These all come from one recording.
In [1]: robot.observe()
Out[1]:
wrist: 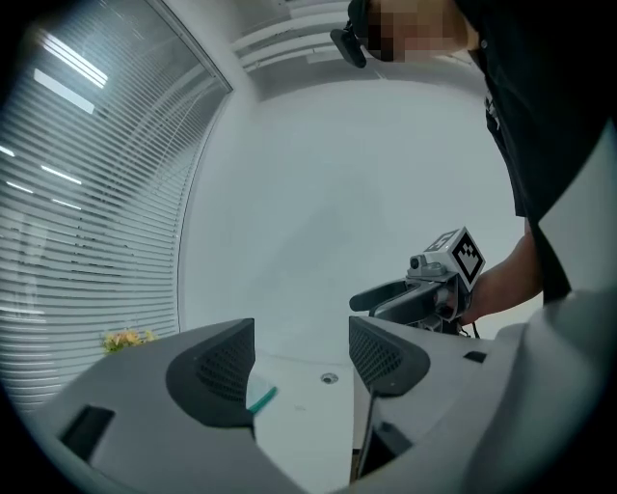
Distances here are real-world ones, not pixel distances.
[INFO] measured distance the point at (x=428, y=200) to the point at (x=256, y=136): 1.075 metres.
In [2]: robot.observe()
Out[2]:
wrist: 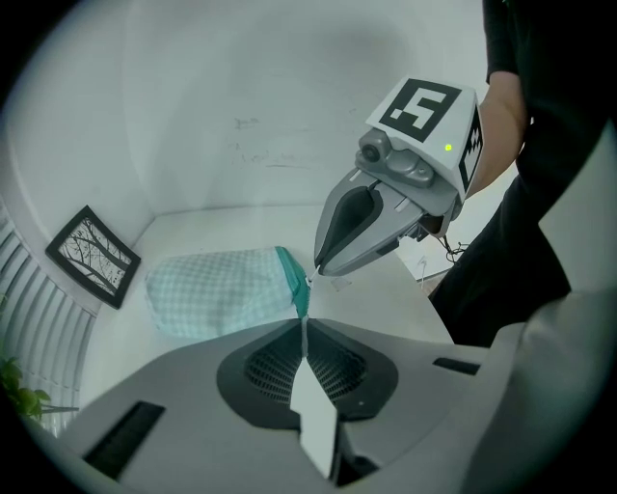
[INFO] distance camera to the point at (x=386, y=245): 0.113 metres.
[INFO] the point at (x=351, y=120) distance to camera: 0.270 metres.
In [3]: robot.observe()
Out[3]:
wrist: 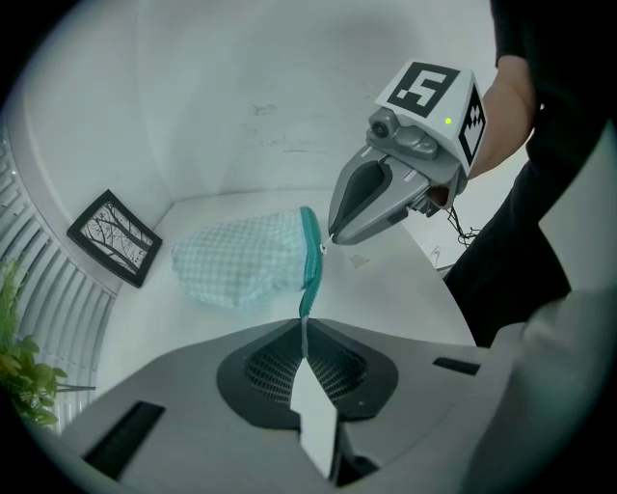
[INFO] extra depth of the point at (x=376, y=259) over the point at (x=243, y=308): 0.066 metres.
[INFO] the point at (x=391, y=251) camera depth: 0.251 metres.
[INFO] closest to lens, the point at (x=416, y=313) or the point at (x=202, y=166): The point at (x=416, y=313).
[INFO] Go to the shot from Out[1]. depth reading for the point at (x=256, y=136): 0.815 metres.
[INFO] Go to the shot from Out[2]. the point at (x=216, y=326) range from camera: 0.147 metres.
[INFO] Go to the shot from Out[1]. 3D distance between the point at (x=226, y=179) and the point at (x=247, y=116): 0.664 metres.
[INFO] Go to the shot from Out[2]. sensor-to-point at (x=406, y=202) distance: 0.101 metres.
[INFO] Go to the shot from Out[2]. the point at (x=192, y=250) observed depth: 0.250 metres.
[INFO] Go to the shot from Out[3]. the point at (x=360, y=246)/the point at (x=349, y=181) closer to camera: The point at (x=349, y=181).
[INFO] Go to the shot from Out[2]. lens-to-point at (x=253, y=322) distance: 0.163 metres.
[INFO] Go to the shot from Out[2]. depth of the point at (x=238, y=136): 0.262 metres.
